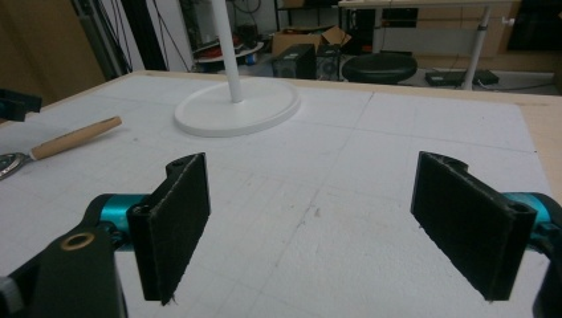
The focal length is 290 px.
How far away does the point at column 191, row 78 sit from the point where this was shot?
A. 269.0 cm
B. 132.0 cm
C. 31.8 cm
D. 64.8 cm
D

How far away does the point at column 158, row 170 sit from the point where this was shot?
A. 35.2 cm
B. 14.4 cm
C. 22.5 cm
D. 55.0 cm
A

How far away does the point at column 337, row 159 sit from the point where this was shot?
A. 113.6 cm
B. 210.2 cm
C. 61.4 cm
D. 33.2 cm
D

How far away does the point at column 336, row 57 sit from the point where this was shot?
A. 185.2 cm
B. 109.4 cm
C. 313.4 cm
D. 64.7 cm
A

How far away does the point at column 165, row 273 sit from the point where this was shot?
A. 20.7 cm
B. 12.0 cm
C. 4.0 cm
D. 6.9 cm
D

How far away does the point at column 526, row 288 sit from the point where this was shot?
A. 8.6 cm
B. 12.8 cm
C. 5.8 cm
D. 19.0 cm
D

